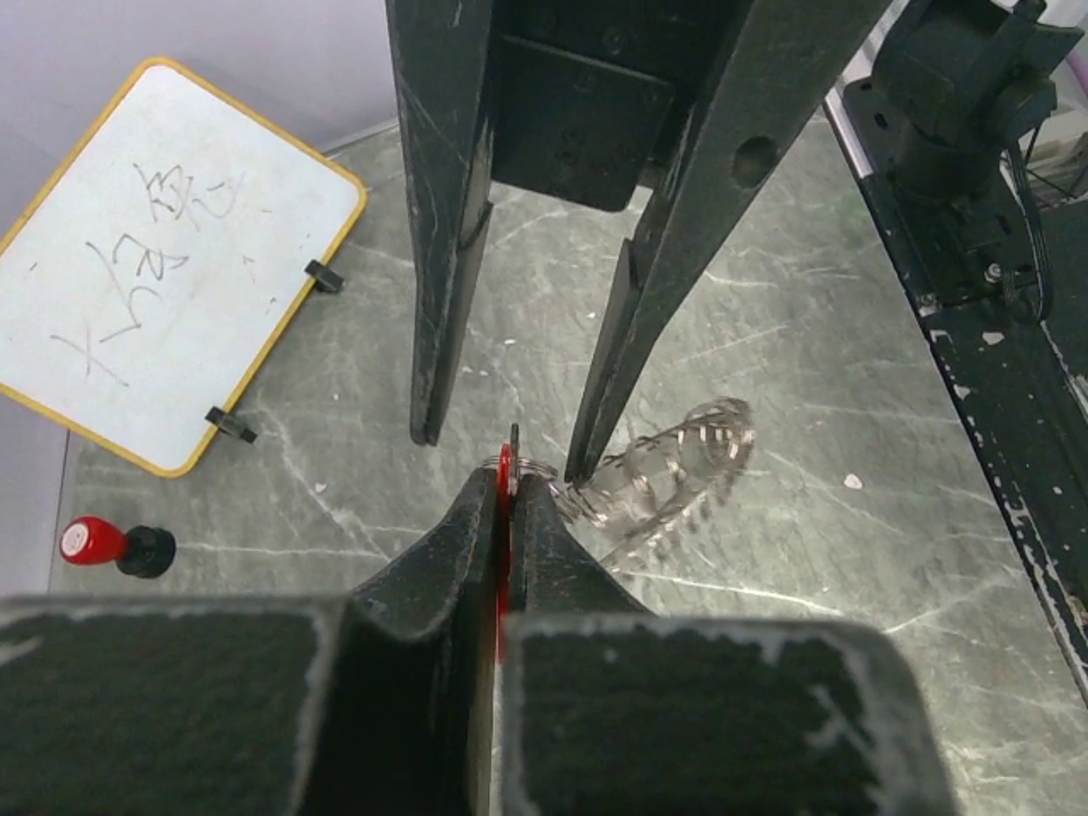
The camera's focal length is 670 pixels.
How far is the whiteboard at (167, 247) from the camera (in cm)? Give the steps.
Physical span: about 29.7 cm
Edges: (55, 418), (255, 115)
Span in the image = sqrt((255 - 55)^2 + (418 - 115)^2) = 363 px
Distance from the camera = focal length * physical span / span in the image = 670 * 29.7 / 363 = 54.8 cm
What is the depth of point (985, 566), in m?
0.379
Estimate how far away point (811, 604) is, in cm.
39.8
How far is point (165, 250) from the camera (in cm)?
54.1
